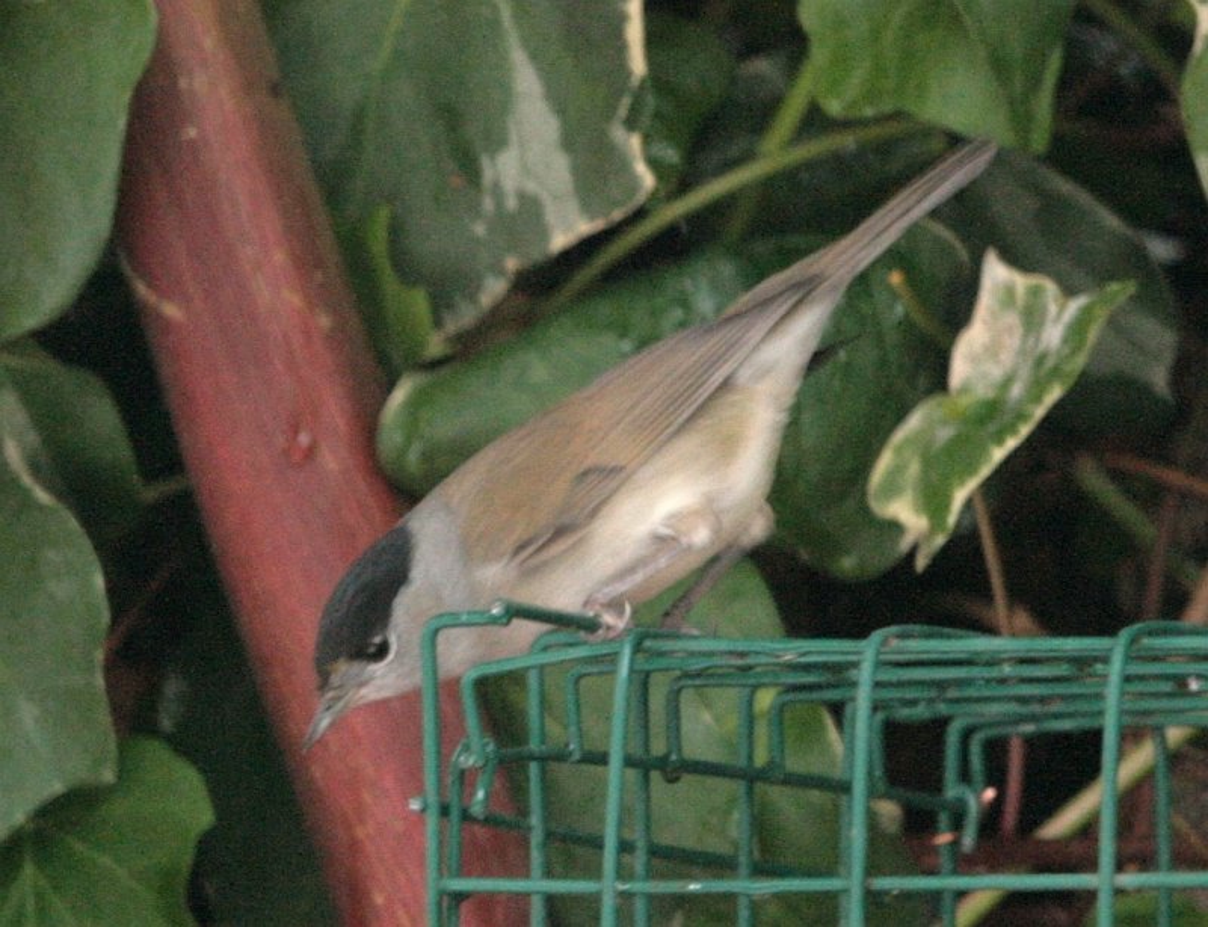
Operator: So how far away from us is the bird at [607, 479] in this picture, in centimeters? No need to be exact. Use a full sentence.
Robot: The bird at [607, 479] has a depth from the camera of 46 centimeters.
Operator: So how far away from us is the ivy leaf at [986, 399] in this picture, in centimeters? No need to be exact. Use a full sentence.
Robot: The ivy leaf at [986, 399] has a depth from the camera of 44 centimeters.
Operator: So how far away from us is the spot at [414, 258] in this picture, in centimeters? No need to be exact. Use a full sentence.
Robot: The spot at [414, 258] has a depth from the camera of 48 centimeters.
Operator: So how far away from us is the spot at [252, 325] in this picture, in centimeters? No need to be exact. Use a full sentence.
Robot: The spot at [252, 325] has a depth from the camera of 45 centimeters.
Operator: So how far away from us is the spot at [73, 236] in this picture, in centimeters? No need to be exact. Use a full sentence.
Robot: The spot at [73, 236] has a depth from the camera of 45 centimeters.
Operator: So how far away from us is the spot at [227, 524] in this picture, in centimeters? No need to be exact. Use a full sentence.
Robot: The spot at [227, 524] has a depth from the camera of 45 centimeters.
